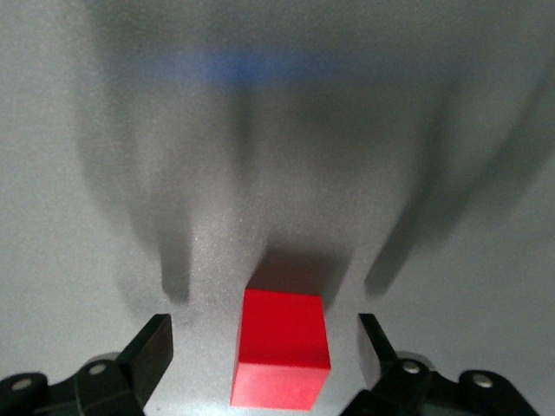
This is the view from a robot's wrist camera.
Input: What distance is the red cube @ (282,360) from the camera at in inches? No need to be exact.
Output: around 5in
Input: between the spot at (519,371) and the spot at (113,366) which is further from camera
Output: the spot at (519,371)
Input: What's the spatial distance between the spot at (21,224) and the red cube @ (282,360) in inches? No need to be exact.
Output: around 4in
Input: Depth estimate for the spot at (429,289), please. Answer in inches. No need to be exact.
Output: around 6in
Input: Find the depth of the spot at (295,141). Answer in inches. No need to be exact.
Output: around 4in
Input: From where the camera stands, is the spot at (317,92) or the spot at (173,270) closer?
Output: the spot at (317,92)
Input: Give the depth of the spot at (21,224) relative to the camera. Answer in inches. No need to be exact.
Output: around 5in
